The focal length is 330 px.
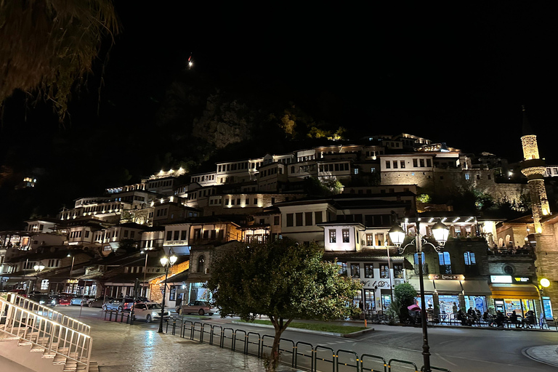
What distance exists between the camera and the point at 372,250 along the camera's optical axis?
39.2 meters

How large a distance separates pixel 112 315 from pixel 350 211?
98.0ft

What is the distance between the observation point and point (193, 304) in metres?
33.8

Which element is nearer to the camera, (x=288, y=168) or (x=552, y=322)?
(x=552, y=322)

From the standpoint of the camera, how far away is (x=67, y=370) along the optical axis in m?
9.05

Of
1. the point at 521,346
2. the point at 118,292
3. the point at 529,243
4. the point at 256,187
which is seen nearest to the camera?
the point at 521,346

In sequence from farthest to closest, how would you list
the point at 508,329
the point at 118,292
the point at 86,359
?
the point at 118,292
the point at 508,329
the point at 86,359

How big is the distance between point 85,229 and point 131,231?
13.5 meters

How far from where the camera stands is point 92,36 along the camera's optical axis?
4.01 m

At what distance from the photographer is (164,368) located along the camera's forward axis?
11.1 meters

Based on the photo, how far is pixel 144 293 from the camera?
4325 centimetres

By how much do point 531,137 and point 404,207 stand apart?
16731 millimetres

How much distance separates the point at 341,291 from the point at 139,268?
43.1 metres

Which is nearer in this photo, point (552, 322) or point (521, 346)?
point (521, 346)

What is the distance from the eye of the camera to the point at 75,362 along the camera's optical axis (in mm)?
9617

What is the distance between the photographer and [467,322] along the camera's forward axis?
2734cm

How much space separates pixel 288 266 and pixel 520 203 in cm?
6690

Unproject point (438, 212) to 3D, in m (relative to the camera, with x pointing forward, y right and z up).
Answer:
(40.78, 19.73, -3.28)

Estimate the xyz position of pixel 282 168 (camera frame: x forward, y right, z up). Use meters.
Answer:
(73.75, 0.89, 3.82)

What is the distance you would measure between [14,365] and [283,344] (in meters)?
11.8

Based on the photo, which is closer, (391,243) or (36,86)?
(36,86)

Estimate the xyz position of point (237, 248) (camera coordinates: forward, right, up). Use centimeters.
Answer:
(1309, -166, -250)

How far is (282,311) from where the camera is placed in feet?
34.5
